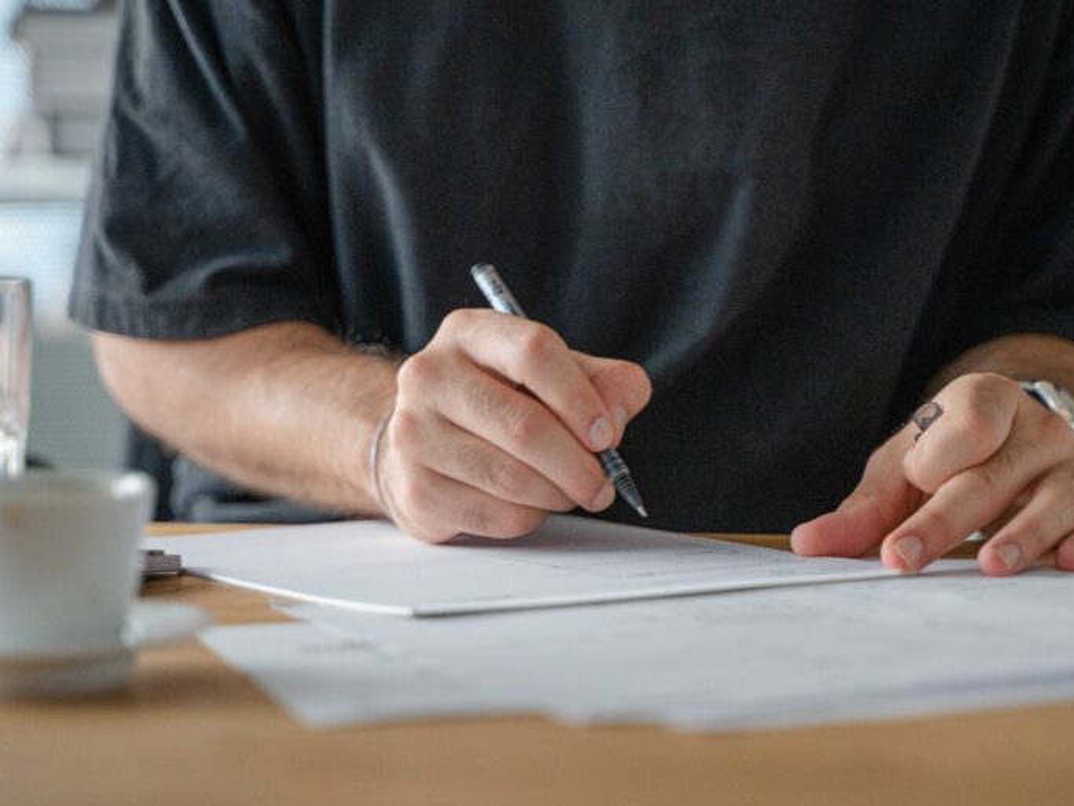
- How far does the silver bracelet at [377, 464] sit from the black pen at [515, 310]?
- Roughly 88 mm.
